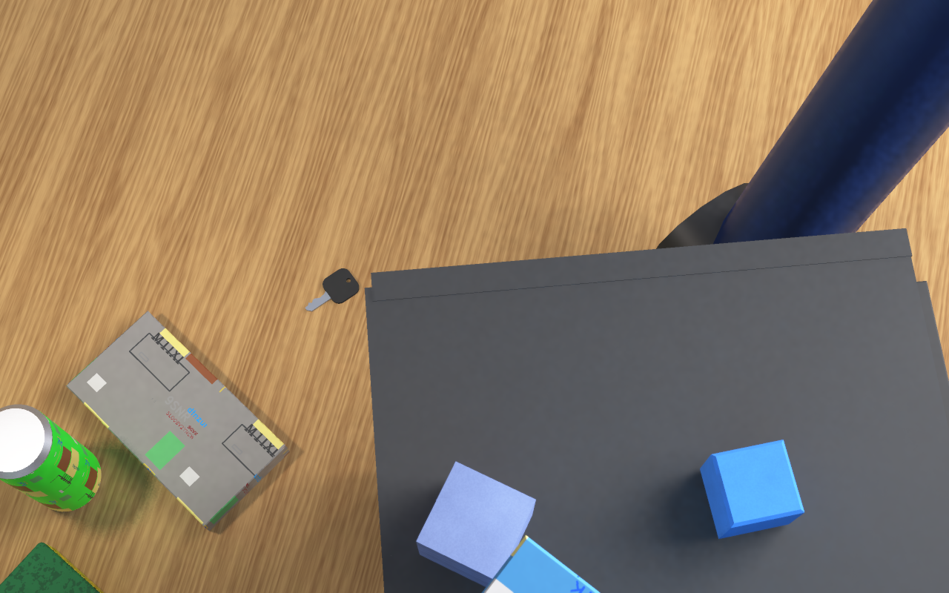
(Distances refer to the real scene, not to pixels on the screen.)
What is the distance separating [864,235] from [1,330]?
2.380 ft

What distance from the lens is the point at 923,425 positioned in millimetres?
592

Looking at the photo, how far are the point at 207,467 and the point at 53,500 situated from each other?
11.5 cm

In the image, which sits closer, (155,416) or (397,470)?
(397,470)

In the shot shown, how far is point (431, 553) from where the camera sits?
1.799ft

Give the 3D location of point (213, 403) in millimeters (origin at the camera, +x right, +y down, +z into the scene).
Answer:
(-206, 84, 1016)

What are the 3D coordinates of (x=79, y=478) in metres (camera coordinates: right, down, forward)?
(-0.295, 0.136, 0.965)

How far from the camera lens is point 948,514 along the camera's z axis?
57.8cm

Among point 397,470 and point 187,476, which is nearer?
point 397,470

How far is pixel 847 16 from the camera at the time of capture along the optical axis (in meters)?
1.159

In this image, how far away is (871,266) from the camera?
61.8cm

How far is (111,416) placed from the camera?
1.013 m

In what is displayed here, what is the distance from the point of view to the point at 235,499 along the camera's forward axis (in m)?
0.999

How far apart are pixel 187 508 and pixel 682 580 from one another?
20.63 inches

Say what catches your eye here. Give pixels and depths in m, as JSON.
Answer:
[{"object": "cube", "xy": [474, 525], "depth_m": 0.539}, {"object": "box", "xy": [178, 419], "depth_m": 1.012}]

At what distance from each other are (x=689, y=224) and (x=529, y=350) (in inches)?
13.53

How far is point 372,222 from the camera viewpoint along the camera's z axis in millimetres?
1091

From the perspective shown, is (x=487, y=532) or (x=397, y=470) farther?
(x=397, y=470)
